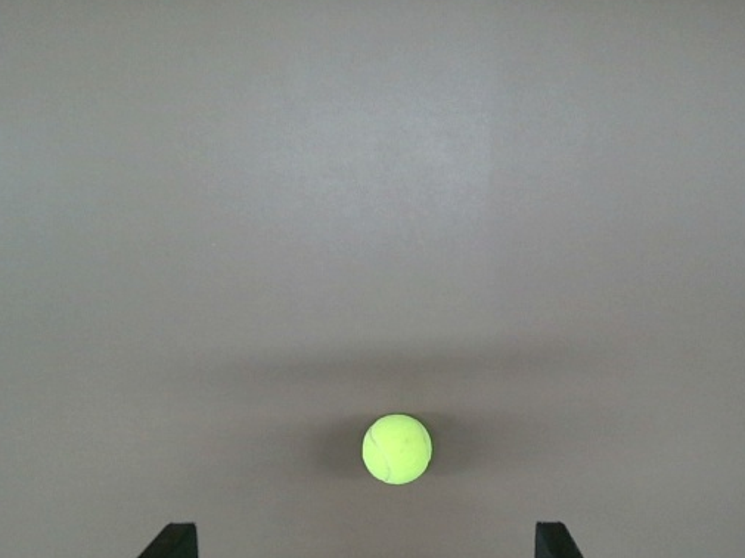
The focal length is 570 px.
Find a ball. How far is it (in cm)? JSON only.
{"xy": [397, 445], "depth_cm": 50.8}
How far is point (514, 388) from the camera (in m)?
0.549
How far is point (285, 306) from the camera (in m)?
0.536
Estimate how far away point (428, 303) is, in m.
0.536
